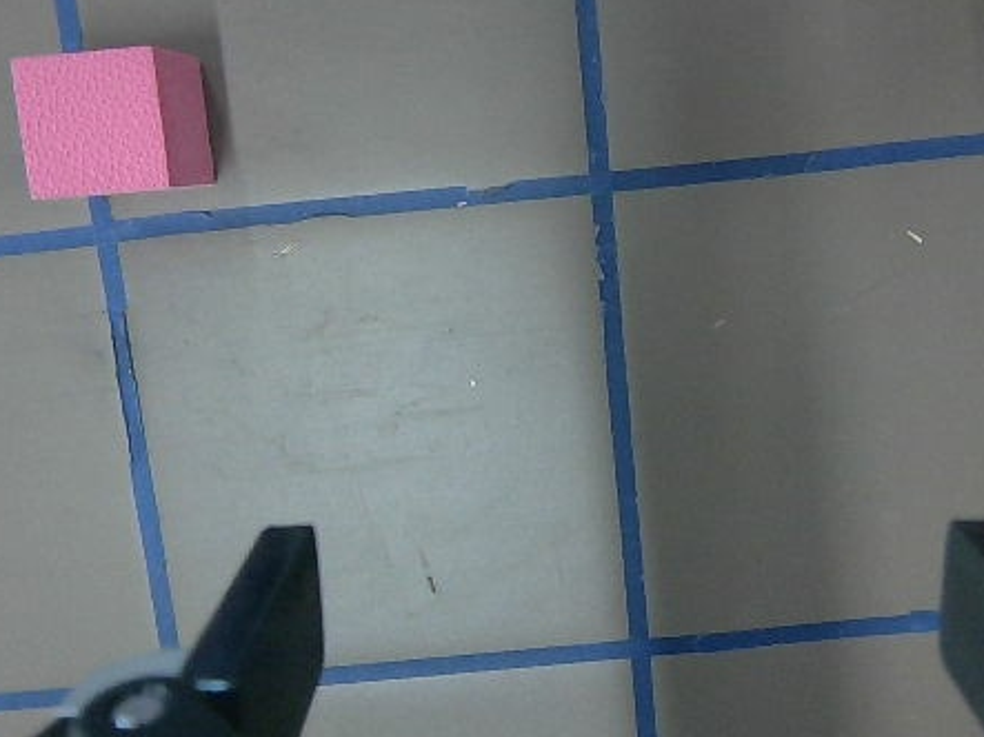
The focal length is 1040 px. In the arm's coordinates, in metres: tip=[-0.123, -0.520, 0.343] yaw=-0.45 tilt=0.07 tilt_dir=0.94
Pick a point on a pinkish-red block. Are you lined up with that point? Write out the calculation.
Pinkish-red block: pixel (109, 116)
Spot straight below the gripper: (587, 274)
Gap right in the image ≈ -0.200 m
Gap up in the image ≈ 0.076 m
Image right, in the arm's axes = (cos(yaw), sin(yaw)) = (cos(-0.45), sin(-0.45)) = (0.900, -0.435)
Image up, in the arm's axes = (-sin(yaw), cos(yaw)) = (0.435, 0.900)
Move = gap right × image right + gap up × image up = -0.200 × (0.900, -0.435) + 0.076 × (0.435, 0.900) = (-0.147, 0.155) m
Goal = tip + move = (-0.123, -0.520) + (-0.147, 0.155) = (-0.270, -0.365) m
Distance to move = √((-0.147)² + 0.155²) = 0.214 m
Lined up (within 0.02 m)? 0.214 ≥ 0.02, so no
